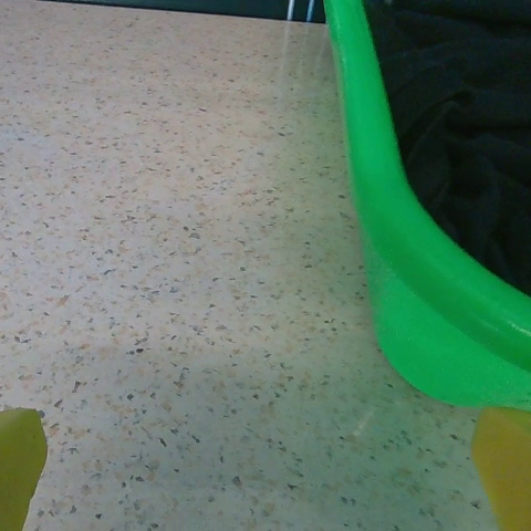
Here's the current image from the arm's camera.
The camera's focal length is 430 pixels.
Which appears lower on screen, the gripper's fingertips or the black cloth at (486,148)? the gripper's fingertips
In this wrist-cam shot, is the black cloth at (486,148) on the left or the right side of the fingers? right
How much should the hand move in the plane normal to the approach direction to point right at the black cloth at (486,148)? right: 11.3 cm and up: 3.2 cm
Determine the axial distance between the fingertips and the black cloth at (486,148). approximately 14.7 cm
